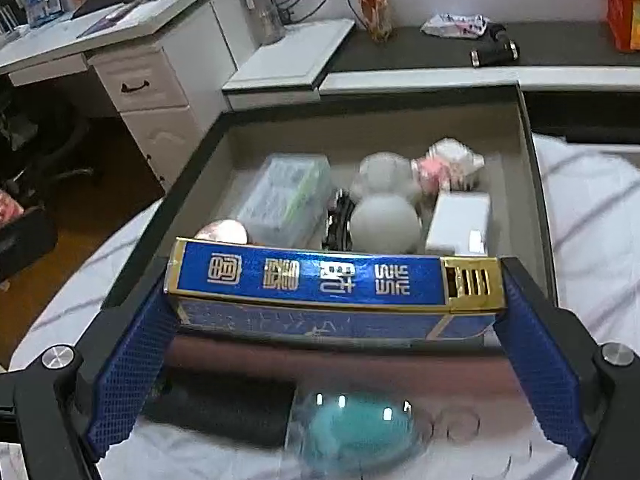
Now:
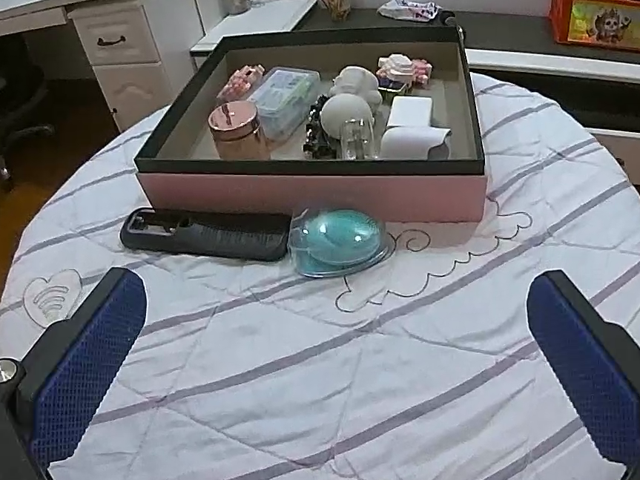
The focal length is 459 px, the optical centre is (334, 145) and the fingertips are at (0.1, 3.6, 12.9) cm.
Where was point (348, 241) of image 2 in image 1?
[364, 442]
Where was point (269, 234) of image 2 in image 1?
[268, 414]
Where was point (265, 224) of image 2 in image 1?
[264, 399]
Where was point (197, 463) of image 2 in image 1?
out of view
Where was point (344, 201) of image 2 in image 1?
[363, 378]
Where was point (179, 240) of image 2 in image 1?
[161, 408]
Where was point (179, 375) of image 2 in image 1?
out of view
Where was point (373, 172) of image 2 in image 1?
[402, 351]
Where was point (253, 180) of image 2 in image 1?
[244, 351]
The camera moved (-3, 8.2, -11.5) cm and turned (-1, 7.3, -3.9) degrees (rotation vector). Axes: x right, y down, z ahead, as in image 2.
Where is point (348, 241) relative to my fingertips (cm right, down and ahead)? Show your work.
In image 1: (364, 442)
Lens distortion: too large to triangulate
Depth ≈ 31.3 cm
Right of the camera ≈ 1.0 cm
Down from the camera ≈ 6.7 cm
From the fingertips = (right, down, depth) − fingertips = (1.0, 6.7, 31.3) − (0.1, 3.6, 12.9) = (0.9, 3.1, 18.4) cm
Would the fingertips close on that exact spot? no
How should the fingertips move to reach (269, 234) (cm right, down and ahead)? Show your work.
In image 1: (268, 414)
Lens distortion: too large to triangulate
Depth ≈ 34.4 cm
Right of the camera = (x − centre x) × depth ÷ focal length = (269 − 334) × 34.4 ÷ 459 = -4.9 cm
Down from the camera = (y − centre y) × depth ÷ focal length = (234 − 145) × 34.4 ÷ 459 = 6.7 cm
From the fingertips = (right, down, depth) − fingertips = (-4.9, 6.7, 34.4) − (0.1, 3.6, 12.9) = (-5.0, 3.1, 21.5) cm
Would the fingertips close on that exact spot? no
